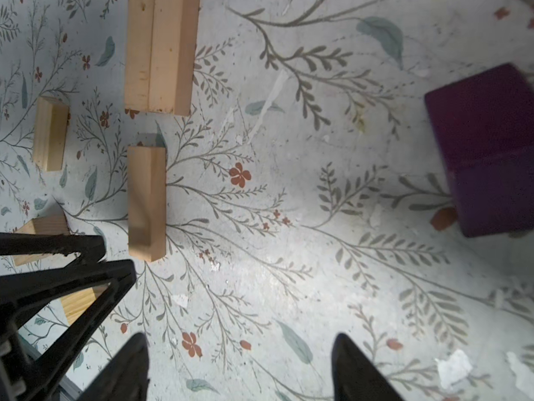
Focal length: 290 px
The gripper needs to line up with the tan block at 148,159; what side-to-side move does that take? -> Estimate: 0.060 meters left.
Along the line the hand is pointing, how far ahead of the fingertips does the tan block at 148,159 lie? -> 0.119 meters more.
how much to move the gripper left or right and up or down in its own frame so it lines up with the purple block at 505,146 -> You'd move 0.082 meters right and 0.058 meters up.
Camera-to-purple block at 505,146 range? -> I'd say 0.088 meters.
